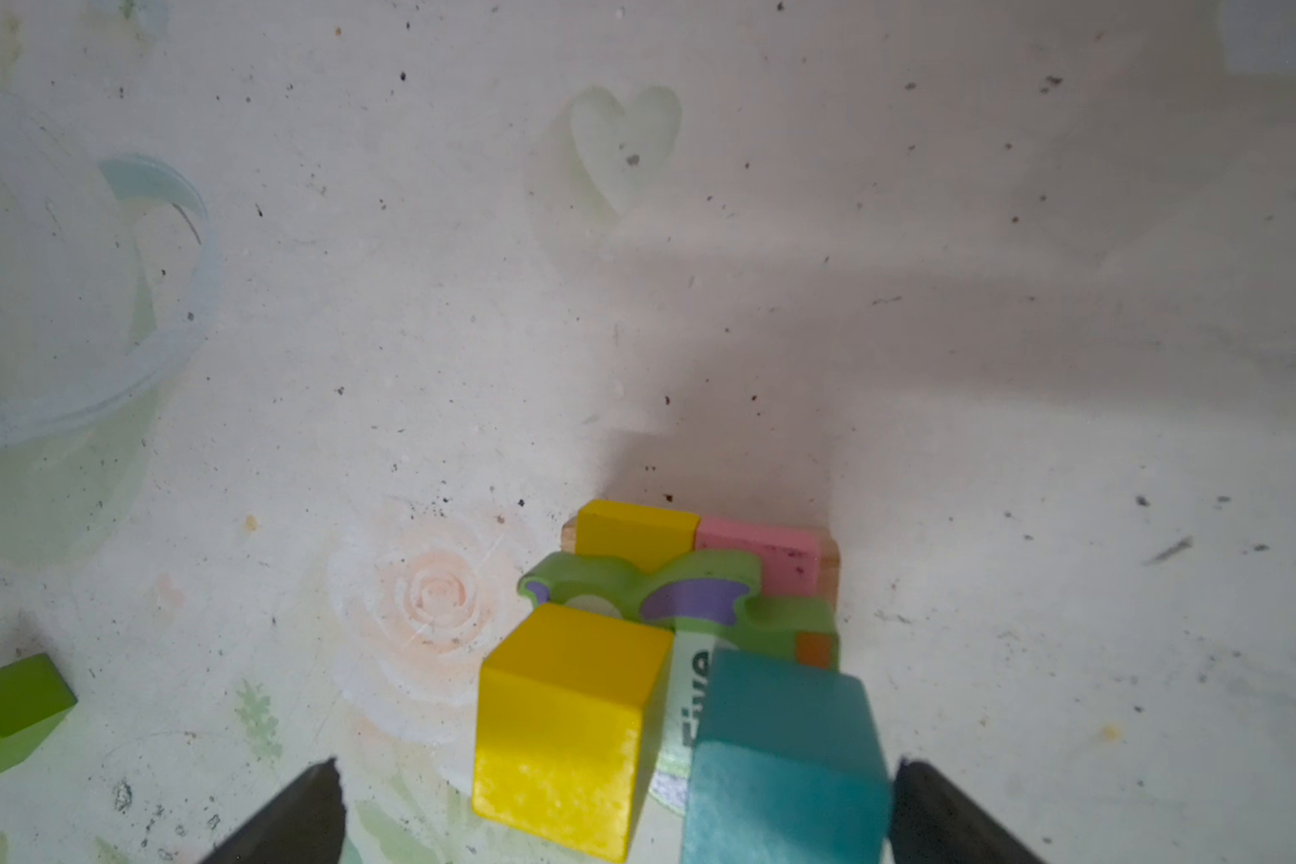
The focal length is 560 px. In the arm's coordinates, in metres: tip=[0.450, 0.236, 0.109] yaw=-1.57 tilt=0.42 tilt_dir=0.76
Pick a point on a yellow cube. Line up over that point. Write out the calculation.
Yellow cube: pixel (574, 680)
Spot straight below the gripper: (613, 791)
Error right in the image ≈ -0.008 m
Error up in the image ≈ 0.016 m
Image right, in the arm's axes = (cos(yaw), sin(yaw)) = (cos(-1.57), sin(-1.57)) = (0.001, -1.000)
Image up, in the arm's axes = (-sin(yaw), cos(yaw)) = (1.000, 0.001)
Move = error right × image right + error up × image up = -0.008 × (0.001, -1.000) + 0.016 × (1.000, 0.001) = (0.016, 0.008) m
Target = tip + move = (0.450, 0.236) + (0.016, 0.008) = (0.466, 0.244) m
Distance to move = √(0.016² + 0.008²) = 0.018 m
Lined up already (within 0.02 m)? 0.018 < 0.02, so yes
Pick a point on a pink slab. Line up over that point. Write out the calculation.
Pink slab: pixel (786, 546)
Spot straight below the gripper: (613, 791)
Error right in the image ≈ 0.027 m
Error up in the image ≈ 0.028 m
Image right, in the arm's axes = (cos(yaw), sin(yaw)) = (cos(-1.57), sin(-1.57)) = (0.001, -1.000)
Image up, in the arm's axes = (-sin(yaw), cos(yaw)) = (1.000, 0.001)
Move = error right × image right + error up × image up = 0.027 × (0.001, -1.000) + 0.028 × (1.000, 0.001) = (0.028, -0.027) m
Target = tip + move = (0.450, 0.236) + (0.028, -0.027) = (0.478, 0.209) m
Distance to move = √(0.028² + (-0.027)²) = 0.039 m
Lined up already (within 0.02 m)? 0.039 ≥ 0.02, so no
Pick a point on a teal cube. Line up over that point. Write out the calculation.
Teal cube: pixel (792, 805)
Spot straight below the gripper: (613, 791)
Error right in the image ≈ 0.029 m
Error up in the image ≈ 0.003 m
Image right, in the arm's axes = (cos(yaw), sin(yaw)) = (cos(-1.57), sin(-1.57)) = (0.001, -1.000)
Image up, in the arm's axes = (-sin(yaw), cos(yaw)) = (1.000, 0.001)
Move = error right × image right + error up × image up = 0.029 × (0.001, -1.000) + 0.003 × (1.000, 0.001) = (0.003, -0.029) m
Target = tip + move = (0.450, 0.236) + (0.003, -0.029) = (0.453, 0.207) m
Distance to move = √(0.003² + (-0.029)²) = 0.029 m
Lined up already (within 0.02 m)? 0.029 ≥ 0.02, so no
